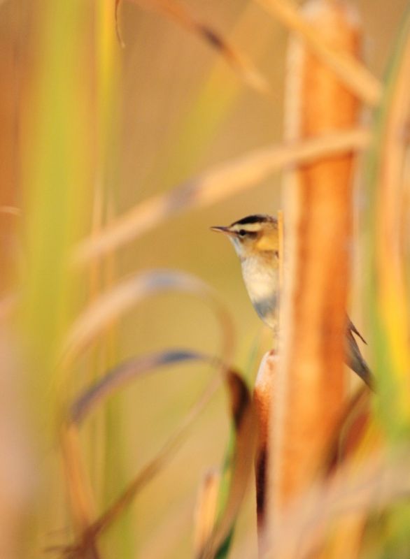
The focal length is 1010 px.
<question>Which is nearer in depth, the curved blade of grass near (215,189) or the small bird near (266,279)?
a) the small bird
b) the curved blade of grass</question>
<answer>b)</answer>
<question>what is distance between the curved blade of grass near (215,189) and the small bird near (266,279)
a) 40 cm
b) 18 cm
c) 4 cm
d) 9 cm</question>
<answer>d)</answer>
